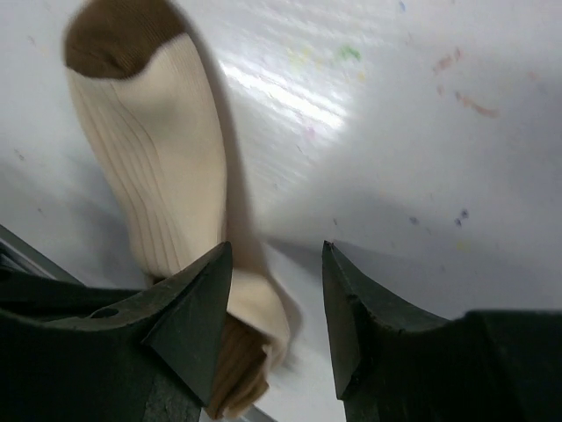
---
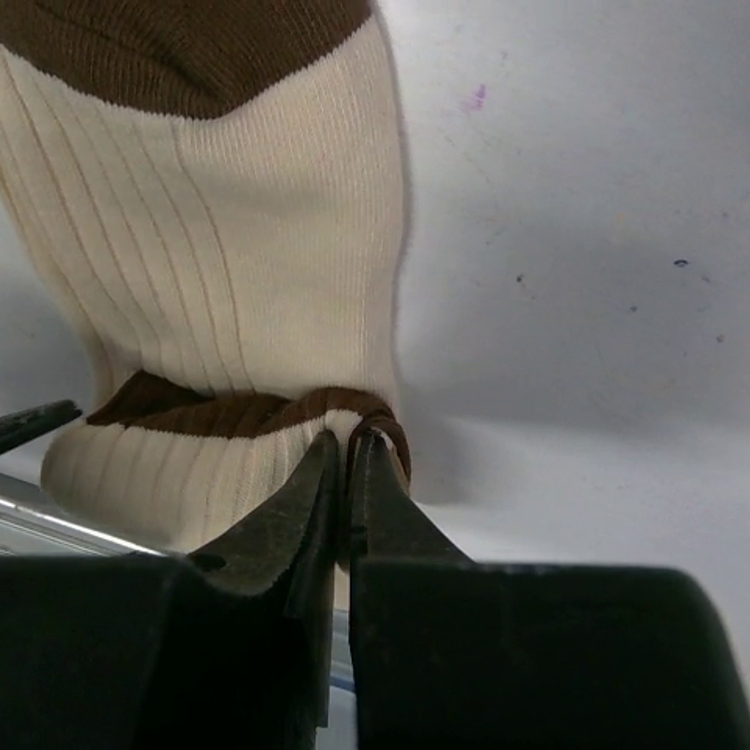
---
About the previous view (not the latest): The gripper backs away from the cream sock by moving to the right.
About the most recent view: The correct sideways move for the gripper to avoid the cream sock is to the right.
